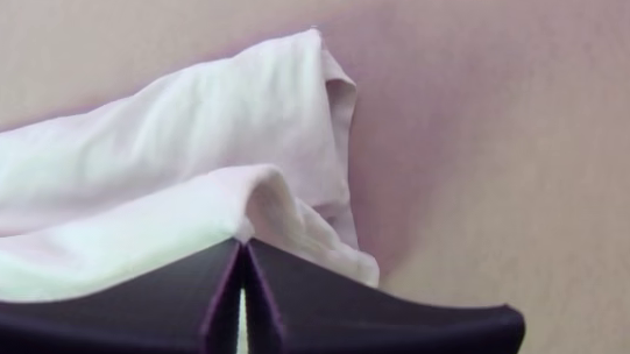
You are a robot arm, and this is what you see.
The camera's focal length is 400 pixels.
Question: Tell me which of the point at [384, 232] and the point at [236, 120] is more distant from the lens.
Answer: point at [384, 232]

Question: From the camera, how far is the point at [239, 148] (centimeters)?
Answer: 19.1

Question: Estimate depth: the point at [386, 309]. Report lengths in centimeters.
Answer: 5.8

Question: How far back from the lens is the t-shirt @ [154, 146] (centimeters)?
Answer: 20.2

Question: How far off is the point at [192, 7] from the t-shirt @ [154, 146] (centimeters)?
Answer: 11.1

